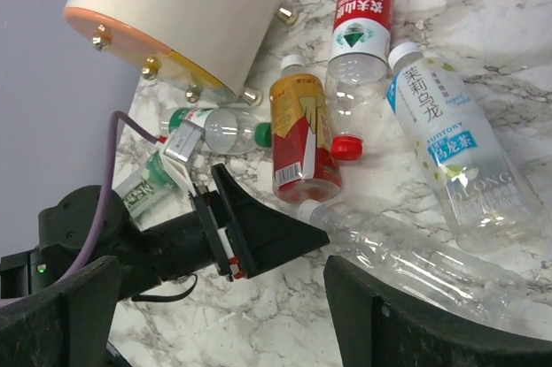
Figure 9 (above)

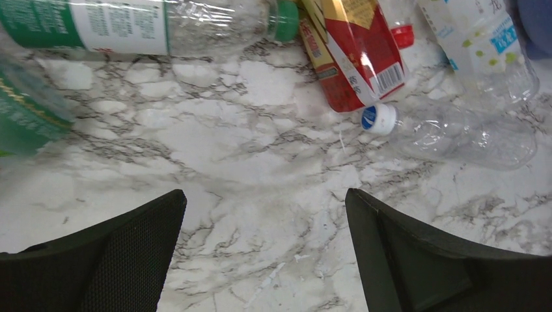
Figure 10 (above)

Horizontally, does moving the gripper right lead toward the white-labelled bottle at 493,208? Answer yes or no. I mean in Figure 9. Yes.
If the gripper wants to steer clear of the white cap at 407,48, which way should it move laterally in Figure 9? Left.
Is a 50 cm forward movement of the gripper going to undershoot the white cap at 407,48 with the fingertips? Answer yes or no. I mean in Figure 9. No.
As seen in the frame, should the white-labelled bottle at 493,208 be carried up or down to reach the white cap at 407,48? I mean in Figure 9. Up.
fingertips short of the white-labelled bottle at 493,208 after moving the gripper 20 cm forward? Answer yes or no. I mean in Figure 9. No.
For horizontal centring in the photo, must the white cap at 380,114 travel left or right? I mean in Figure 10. Left.
